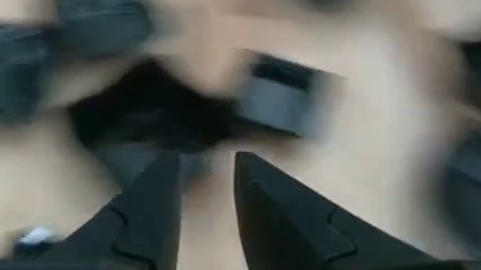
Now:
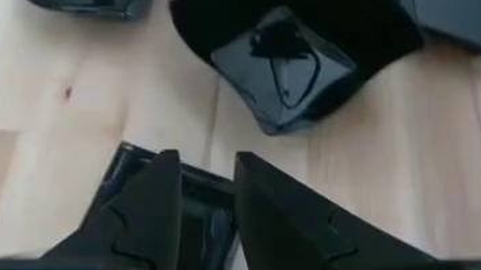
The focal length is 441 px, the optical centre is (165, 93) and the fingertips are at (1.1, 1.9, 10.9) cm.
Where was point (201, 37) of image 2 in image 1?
[86, 133]
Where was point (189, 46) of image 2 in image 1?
[80, 140]
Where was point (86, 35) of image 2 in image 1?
out of view
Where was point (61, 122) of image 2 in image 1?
out of view
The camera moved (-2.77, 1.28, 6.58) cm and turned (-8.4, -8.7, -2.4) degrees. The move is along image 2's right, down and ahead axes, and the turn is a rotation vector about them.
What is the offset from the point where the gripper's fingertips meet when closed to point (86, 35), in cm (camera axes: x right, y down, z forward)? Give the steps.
Match in image 1: out of view, so can't triangulate
Estimated depth ≈ 24.9 cm
Right of the camera = (x - centre x) × depth / focal length = (86 - 165) × 24.9 / 441 = -4.5 cm
Down from the camera = (y - centre y) × depth / focal length = (35 - 93) × 24.9 / 441 = -3.3 cm
From the fingertips = (right, down, depth) - fingertips = (-4.5, -3.3, 24.9) - (1.1, 1.9, 10.9) = (-5.6, -5.2, 14.0) cm
Would the fingertips close on that exact spot? no
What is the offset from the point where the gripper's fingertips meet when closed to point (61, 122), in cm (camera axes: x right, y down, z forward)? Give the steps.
Match in image 1: out of view, so can't triangulate
Estimated depth ≈ 22.4 cm
Right of the camera = (x - centre x) × depth / focal length = (61 - 165) × 22.4 / 441 = -5.3 cm
Down from the camera = (y - centre y) × depth / focal length = (122 - 93) × 22.4 / 441 = 1.5 cm
From the fingertips = (right, down, depth) - fingertips = (-5.3, 1.5, 22.4) - (1.1, 1.9, 10.9) = (-6.4, -0.4, 11.5) cm
Would the fingertips close on that exact spot? no
